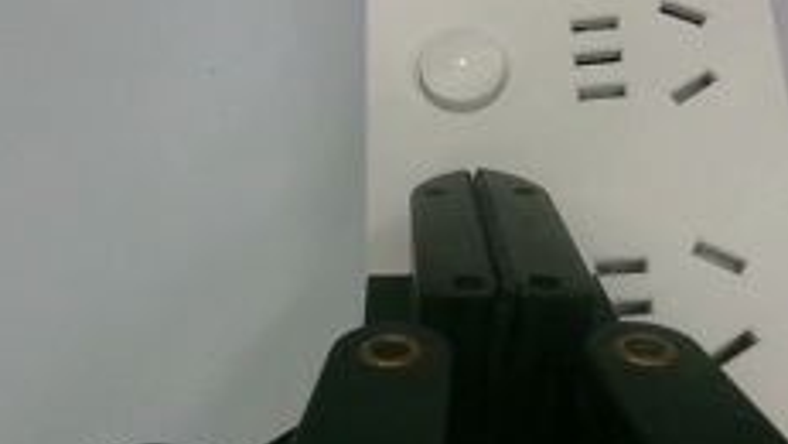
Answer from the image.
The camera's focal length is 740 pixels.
Seen from the camera, the round white button near (462, 59) lies at a depth of 130 mm.
To fit around the round white button near (462, 59), the fingers should spread 15 mm.
